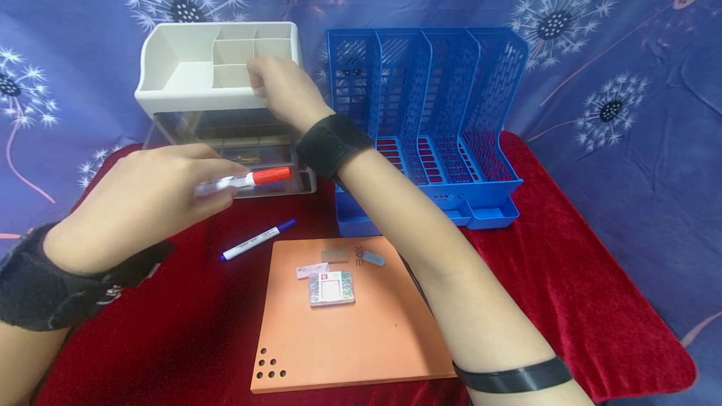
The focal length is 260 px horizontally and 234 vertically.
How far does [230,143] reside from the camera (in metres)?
0.408

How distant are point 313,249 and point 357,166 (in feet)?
0.838

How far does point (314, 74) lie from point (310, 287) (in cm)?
43.8

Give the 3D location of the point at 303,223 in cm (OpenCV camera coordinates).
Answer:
(-9.9, 4.2, 50.6)

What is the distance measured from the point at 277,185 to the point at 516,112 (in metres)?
0.641

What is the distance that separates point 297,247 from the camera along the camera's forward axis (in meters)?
0.466

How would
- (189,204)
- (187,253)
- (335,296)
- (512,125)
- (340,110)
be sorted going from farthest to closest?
(512,125) → (340,110) → (187,253) → (335,296) → (189,204)

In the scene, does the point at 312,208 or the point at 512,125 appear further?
the point at 512,125

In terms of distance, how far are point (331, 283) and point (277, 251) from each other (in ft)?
0.414

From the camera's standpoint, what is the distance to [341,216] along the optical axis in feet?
1.469

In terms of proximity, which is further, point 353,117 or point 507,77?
point 353,117

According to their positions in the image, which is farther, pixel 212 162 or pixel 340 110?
pixel 340 110

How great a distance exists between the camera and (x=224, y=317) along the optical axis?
41.8cm

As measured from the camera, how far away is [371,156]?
259 millimetres

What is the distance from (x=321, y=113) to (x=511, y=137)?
623 mm

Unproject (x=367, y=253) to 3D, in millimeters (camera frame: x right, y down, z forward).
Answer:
(23, 96, 450)

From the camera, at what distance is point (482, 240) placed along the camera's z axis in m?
0.488

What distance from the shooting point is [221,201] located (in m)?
0.239

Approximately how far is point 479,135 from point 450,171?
121 millimetres

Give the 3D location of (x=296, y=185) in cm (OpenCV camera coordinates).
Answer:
(-7.9, -2.7, 35.7)

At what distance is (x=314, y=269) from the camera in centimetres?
43.1

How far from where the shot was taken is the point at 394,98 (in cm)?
58.1

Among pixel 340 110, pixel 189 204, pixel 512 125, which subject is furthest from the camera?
pixel 512 125
